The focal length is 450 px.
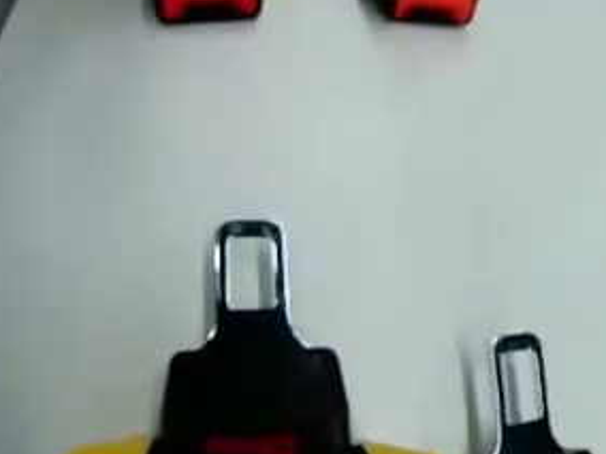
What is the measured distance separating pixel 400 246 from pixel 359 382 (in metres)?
0.049

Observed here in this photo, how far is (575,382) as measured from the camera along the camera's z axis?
14.1 centimetres

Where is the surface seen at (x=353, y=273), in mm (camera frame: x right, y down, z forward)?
(17, 15, 149)

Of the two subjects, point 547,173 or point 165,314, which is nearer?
point 165,314

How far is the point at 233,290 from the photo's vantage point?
0.142 metres

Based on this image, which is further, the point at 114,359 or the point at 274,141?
the point at 274,141

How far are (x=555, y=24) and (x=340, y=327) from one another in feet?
0.798

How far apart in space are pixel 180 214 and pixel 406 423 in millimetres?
102

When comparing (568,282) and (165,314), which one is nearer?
(165,314)

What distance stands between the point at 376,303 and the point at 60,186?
12.1 cm

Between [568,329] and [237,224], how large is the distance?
0.131 meters

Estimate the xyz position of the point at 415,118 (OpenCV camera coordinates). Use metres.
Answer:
(0.048, -0.045, 0.182)

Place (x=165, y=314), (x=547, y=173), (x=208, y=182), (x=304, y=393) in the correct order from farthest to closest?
(x=547, y=173)
(x=208, y=182)
(x=165, y=314)
(x=304, y=393)

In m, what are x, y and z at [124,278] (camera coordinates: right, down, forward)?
(-0.058, 0.017, 0.139)

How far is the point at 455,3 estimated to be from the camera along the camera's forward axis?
0.644 feet

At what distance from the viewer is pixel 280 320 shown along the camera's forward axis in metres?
0.131

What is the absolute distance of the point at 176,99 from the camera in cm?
17.3

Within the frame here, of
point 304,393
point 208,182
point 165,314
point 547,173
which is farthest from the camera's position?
point 547,173

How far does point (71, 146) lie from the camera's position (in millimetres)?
159

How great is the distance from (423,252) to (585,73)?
0.174 metres

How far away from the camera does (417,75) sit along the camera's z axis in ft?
0.636

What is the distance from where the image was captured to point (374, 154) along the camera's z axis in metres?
0.171

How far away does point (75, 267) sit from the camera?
13.8cm
